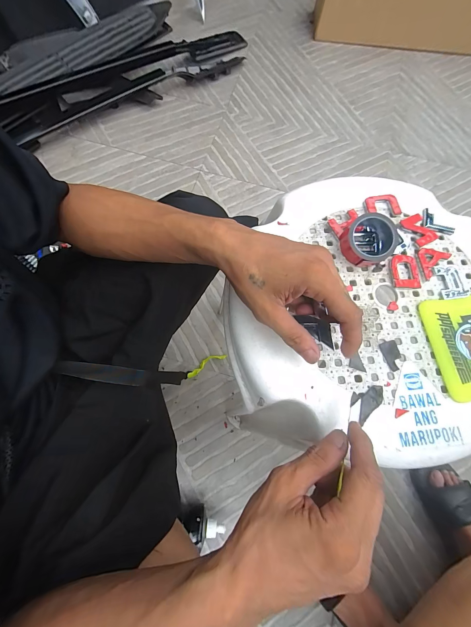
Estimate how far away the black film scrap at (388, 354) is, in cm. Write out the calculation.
Opposite edges: (384, 340), (397, 371)
Physical size ≈ 3.1 cm
Size in pixels = √((397 − 384)² + (371 − 340)²) = 34 px
Focal length ≈ 260 px
Depth = focal length × physical size / size in pixels = 260 × 3.1 / 34 = 23.7 cm
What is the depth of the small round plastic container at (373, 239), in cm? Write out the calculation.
Opposite edges: (339, 239), (400, 239)
Physical size ≈ 6.2 cm
Size in pixels = 400 − 339 = 61 px
Depth = focal length × physical size / size in pixels = 260 × 6.2 / 61 = 26.4 cm
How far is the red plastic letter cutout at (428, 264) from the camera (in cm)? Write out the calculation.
Opposite edges: (417, 255), (451, 255)
Physical size ≈ 3.6 cm
Size in pixels = 451 − 417 = 34 px
Depth = focal length × physical size / size in pixels = 260 × 3.6 / 34 = 27.5 cm
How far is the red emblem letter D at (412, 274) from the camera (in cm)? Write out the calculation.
Opposite edges: (405, 254), (405, 288)
Physical size ≈ 3.6 cm
Size in pixels = 288 − 254 = 34 px
Depth = focal length × physical size / size in pixels = 260 × 3.6 / 34 = 27.5 cm
